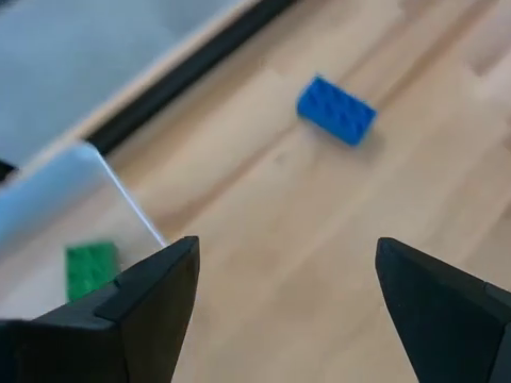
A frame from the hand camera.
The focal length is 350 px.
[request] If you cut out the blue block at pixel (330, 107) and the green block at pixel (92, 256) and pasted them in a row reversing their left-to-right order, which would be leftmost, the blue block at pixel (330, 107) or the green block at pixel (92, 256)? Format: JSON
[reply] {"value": "the blue block"}
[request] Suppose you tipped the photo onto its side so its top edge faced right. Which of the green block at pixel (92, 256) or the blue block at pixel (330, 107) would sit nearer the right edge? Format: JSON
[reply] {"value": "the blue block"}
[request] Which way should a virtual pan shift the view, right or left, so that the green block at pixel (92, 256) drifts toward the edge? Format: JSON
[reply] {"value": "right"}
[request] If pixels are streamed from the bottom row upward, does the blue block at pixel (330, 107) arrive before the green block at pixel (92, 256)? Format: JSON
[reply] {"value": "no"}
